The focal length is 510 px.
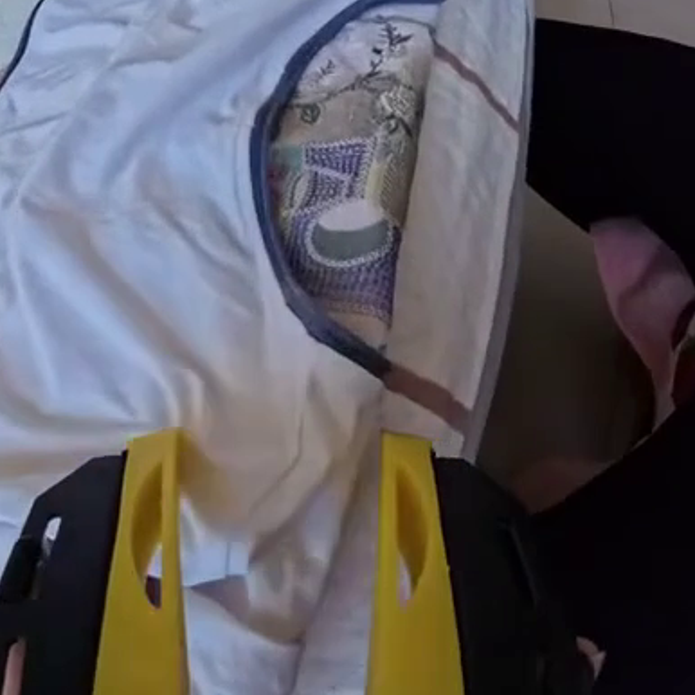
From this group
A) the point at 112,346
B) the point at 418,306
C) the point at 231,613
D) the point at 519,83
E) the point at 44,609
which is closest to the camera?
the point at 44,609

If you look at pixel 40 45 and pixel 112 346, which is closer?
pixel 112 346

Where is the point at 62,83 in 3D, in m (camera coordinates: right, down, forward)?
(-0.164, -0.170, 0.259)

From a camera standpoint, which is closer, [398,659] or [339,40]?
[398,659]

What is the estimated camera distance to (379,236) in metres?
0.20

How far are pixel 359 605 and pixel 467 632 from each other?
0.364ft

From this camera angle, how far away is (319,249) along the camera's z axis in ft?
0.63

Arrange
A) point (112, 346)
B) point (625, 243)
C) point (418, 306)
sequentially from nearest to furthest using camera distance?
1. point (112, 346)
2. point (418, 306)
3. point (625, 243)

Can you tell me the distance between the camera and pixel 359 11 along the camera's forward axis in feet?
0.81

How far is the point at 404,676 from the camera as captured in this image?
6.3 cm

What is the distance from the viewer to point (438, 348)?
216mm

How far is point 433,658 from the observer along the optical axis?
0.07m

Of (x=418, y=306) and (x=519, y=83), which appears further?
(x=519, y=83)

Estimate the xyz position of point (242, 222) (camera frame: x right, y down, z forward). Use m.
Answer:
(-0.038, -0.048, 0.188)

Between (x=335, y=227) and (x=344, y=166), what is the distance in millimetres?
32

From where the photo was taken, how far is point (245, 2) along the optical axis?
0.845 feet

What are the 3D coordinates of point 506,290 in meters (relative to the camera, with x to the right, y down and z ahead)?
(0.085, -0.031, 0.268)

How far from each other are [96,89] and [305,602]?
0.27 m

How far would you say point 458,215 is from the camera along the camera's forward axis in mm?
229

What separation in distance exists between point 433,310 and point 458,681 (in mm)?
167

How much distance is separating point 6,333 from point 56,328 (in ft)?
0.10

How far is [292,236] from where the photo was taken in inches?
7.57

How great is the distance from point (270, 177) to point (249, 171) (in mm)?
12
